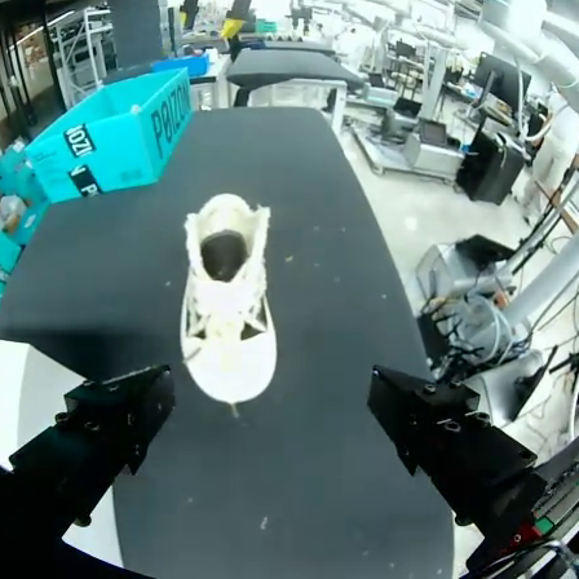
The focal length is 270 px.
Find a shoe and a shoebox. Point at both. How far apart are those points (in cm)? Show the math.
Shoe: pixel (229, 339), depth ≈ 23.6 cm
Shoebox: pixel (114, 142), depth ≈ 38.0 cm
Gap in the image plane ≈ 37.4 cm
Depth gap = 38.0 − 23.6 = 14.4 cm
Distance = √(gap in the image plane² + depth gap²) = √(37.4² + 14.4²) = 40.1 cm
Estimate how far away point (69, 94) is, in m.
1.50
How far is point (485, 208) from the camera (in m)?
1.76
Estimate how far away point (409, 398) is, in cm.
7.0
